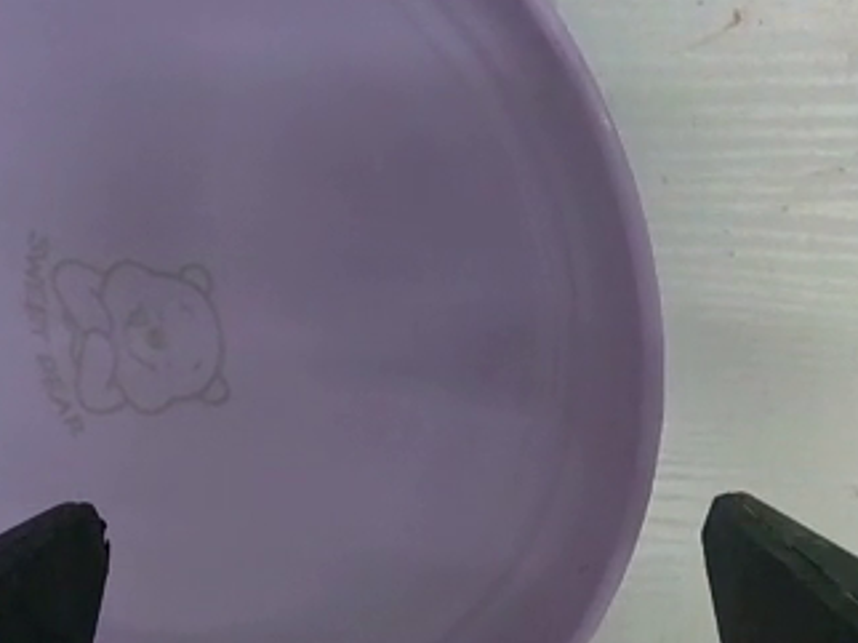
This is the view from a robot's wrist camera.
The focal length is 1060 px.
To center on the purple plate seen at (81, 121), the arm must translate left.
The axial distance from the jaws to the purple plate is 78 millimetres.
